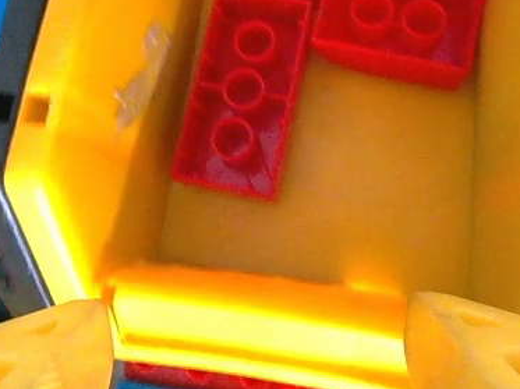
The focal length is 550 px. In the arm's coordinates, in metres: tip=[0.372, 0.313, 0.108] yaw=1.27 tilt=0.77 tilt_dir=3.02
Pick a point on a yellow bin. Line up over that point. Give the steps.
Yellow bin: pixel (264, 318)
Where the gripper would land: (286, 313)
Gap right in the image ≈ -0.006 m
Gap up in the image ≈ -0.001 m
Image right, in the arm's axes = (cos(yaw), sin(yaw)) = (cos(1.27), sin(1.27)) = (0.296, 0.955)
Image up, in the arm's axes = (-sin(yaw), cos(yaw)) = (-0.955, 0.296)
Move = gap right × image right + gap up × image up = -0.006 × (0.296, 0.955) + (-0.001) × (-0.955, 0.296) = (-0.001, -0.006) m
Goal = tip + move = (0.372, 0.313) + (-0.001, -0.006) = (0.371, 0.307) m
Distance to move = √((-0.001)² + (-0.006)²) = 0.006 m
Lined up already (within 0.02 m)? 0.006 < 0.02, so yes
